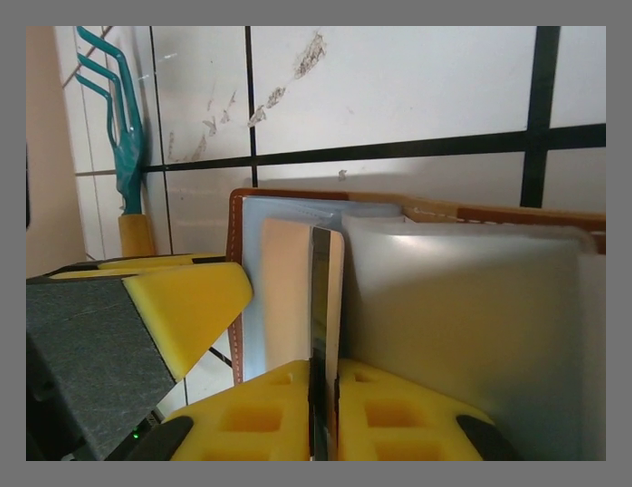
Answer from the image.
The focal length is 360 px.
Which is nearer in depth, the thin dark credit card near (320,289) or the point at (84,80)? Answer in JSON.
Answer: {"answer": "thin dark credit card near (320,289)"}
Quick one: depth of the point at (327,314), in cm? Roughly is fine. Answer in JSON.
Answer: {"answer_cm": 8}
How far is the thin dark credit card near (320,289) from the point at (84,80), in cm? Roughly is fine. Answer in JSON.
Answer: {"answer_cm": 29}
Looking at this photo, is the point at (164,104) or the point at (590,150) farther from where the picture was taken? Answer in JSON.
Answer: {"answer": "point at (164,104)"}
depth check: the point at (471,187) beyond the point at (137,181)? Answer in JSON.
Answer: {"answer": false}
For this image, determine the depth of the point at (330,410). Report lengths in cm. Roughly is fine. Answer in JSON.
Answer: {"answer_cm": 8}
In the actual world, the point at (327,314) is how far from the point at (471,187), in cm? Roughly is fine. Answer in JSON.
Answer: {"answer_cm": 4}
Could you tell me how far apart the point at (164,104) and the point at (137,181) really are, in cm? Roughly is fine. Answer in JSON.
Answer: {"answer_cm": 6}
